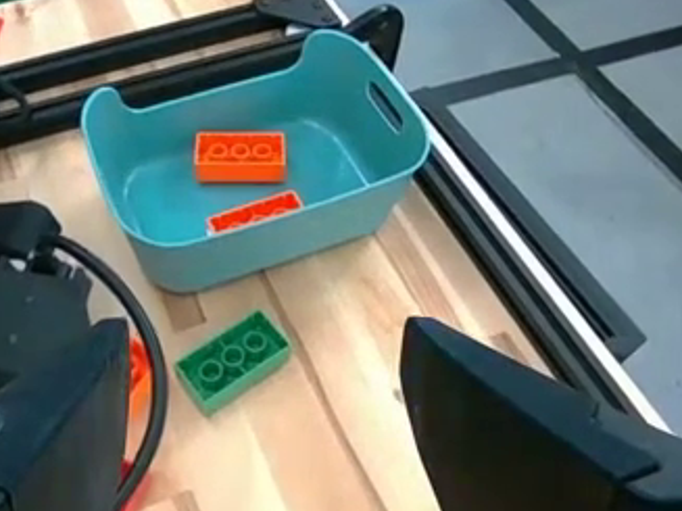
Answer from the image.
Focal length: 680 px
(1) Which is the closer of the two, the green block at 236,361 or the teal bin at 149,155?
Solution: The green block is the nearer one.
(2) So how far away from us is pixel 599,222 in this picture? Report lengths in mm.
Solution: Depth: 1647 mm.
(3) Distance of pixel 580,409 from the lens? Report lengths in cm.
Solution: Approximately 8.1 cm.
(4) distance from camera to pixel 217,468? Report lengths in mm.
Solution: 384 mm, roughly.
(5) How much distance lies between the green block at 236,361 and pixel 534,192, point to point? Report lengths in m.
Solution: Just about 1.376 m.
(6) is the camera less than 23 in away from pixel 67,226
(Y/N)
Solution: Y.
